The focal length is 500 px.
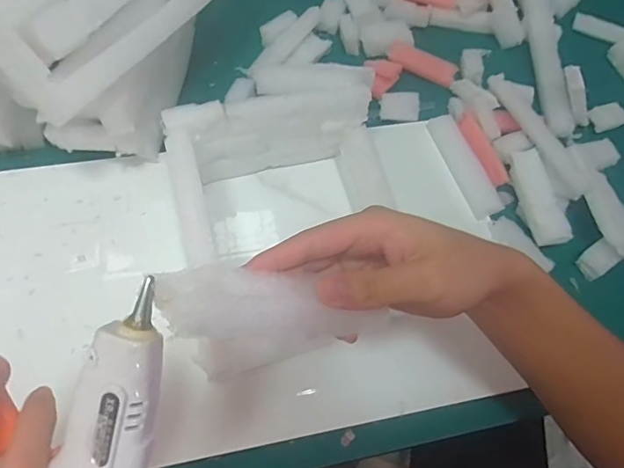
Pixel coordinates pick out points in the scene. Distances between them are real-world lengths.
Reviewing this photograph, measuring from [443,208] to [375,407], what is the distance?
0.226m

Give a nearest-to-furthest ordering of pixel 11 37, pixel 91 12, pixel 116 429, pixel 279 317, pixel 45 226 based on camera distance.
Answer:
pixel 116 429
pixel 279 317
pixel 11 37
pixel 91 12
pixel 45 226

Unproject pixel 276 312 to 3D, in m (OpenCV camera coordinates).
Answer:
(-0.017, 0.039, 0.244)

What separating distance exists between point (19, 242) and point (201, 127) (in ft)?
0.657

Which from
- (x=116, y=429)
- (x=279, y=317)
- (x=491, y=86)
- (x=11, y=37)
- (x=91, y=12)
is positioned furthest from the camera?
(x=491, y=86)

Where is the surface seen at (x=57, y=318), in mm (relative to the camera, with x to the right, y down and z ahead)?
(-221, 74, 432)

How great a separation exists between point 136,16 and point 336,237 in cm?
30.2

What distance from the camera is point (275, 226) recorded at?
48.6cm

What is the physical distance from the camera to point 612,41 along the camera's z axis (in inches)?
25.92

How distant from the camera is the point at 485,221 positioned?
502 millimetres

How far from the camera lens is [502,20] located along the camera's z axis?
63.7 centimetres

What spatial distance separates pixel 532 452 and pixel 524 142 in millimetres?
346

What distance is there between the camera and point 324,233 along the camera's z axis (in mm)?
268

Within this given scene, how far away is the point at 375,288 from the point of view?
0.258m

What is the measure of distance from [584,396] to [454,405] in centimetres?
11.2

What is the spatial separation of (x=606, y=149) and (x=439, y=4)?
0.905 ft

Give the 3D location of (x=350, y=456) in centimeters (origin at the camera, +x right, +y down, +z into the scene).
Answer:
(3.2, 18.3, 41.0)

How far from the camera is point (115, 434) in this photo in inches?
8.30

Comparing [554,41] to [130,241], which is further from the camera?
[554,41]

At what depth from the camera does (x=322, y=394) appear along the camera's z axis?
16.22 inches

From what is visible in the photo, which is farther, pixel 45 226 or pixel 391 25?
pixel 391 25

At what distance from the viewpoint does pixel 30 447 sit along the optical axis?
221mm

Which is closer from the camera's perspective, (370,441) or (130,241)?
(370,441)
